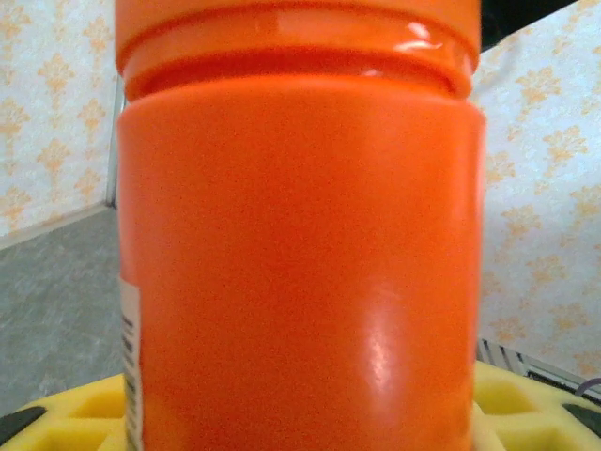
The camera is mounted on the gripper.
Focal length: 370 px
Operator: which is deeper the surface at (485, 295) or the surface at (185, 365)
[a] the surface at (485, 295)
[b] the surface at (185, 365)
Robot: [a] the surface at (485, 295)
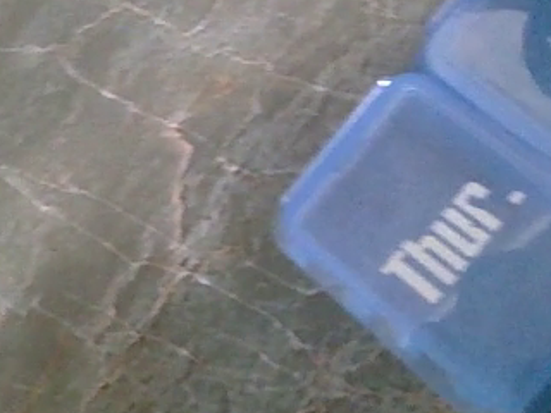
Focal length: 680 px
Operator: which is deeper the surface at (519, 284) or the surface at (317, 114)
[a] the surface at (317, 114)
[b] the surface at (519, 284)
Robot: [a] the surface at (317, 114)
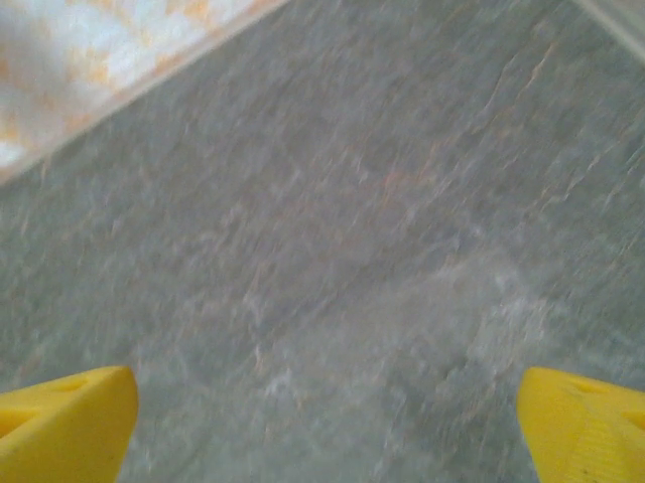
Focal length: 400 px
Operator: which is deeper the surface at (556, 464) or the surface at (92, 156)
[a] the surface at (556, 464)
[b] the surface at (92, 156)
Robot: [b] the surface at (92, 156)
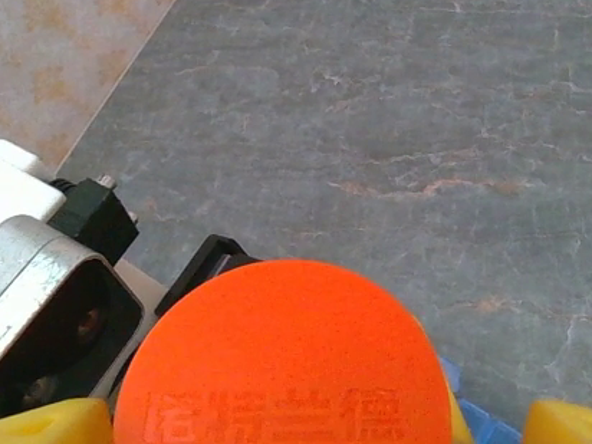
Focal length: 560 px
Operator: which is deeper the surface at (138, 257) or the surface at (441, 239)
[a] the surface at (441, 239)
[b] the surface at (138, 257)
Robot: [b] the surface at (138, 257)
